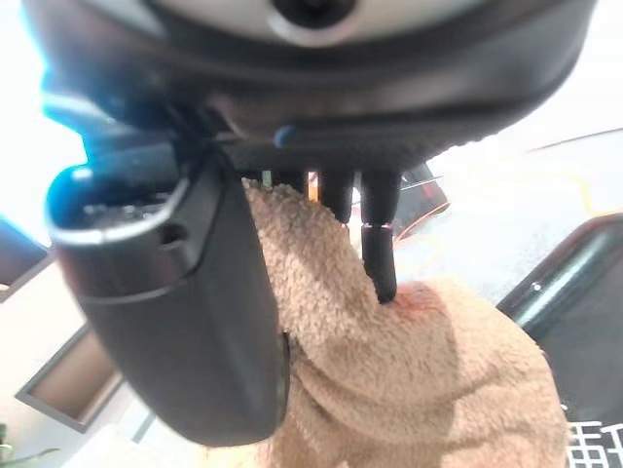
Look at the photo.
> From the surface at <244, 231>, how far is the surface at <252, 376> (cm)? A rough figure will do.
4cm or so.
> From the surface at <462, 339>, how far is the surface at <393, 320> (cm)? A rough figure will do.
2cm or so.
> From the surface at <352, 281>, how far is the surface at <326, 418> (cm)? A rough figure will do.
5cm or so.
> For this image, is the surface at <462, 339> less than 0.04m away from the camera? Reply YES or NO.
NO.
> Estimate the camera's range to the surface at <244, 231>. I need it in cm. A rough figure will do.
Somewhere near 7cm.
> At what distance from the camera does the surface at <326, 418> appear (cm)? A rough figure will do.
Approximately 10cm.
